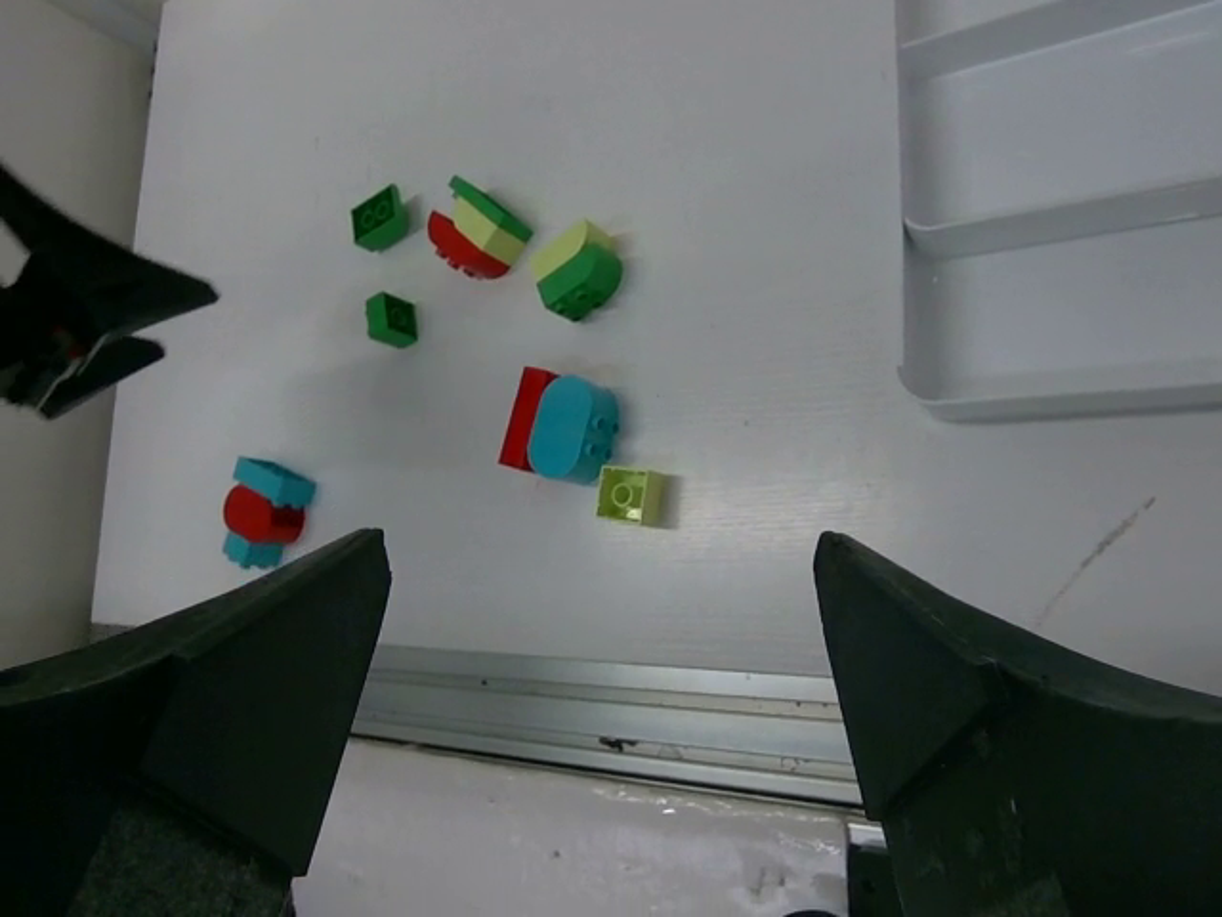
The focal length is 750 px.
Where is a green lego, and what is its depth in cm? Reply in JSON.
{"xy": [379, 220], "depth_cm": 57.2}
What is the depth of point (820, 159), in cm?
42.0
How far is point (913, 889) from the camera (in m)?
0.099
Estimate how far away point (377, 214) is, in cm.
57.3
